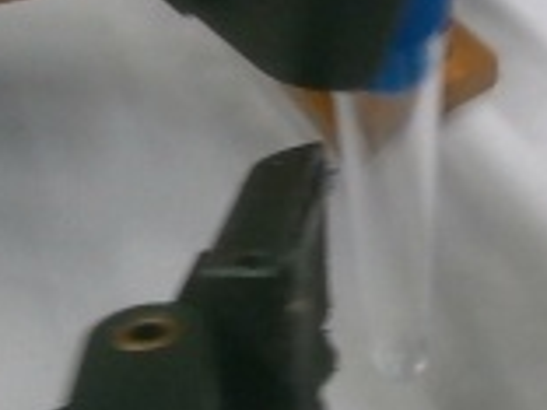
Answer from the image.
estimated depth of the surface at (120, 327): 74 mm.
estimated depth of the surface at (26, 113): 309 mm.
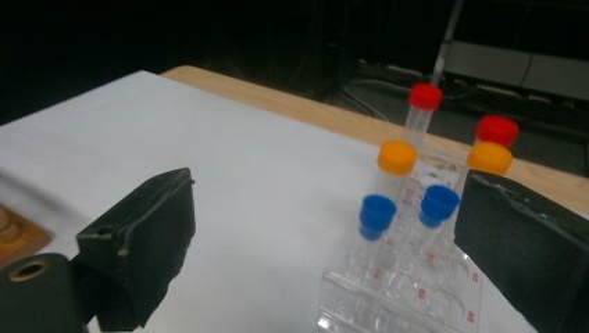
estimated depth of the surface at (532, 15): 1432 mm.
estimated depth of the surface at (438, 315): 152 mm.
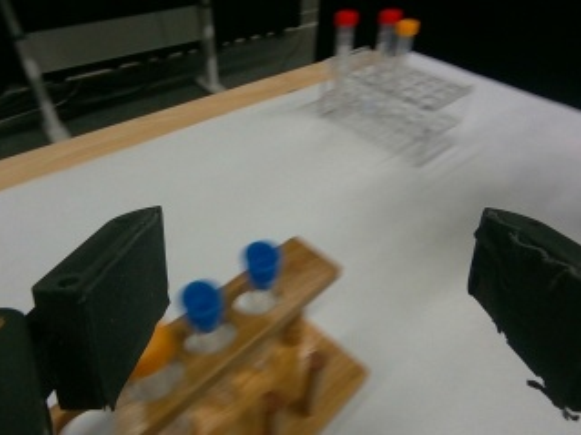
estimated depth of the surface at (536, 217): 384 mm.
estimated depth of the surface at (565, 42): 863 mm.
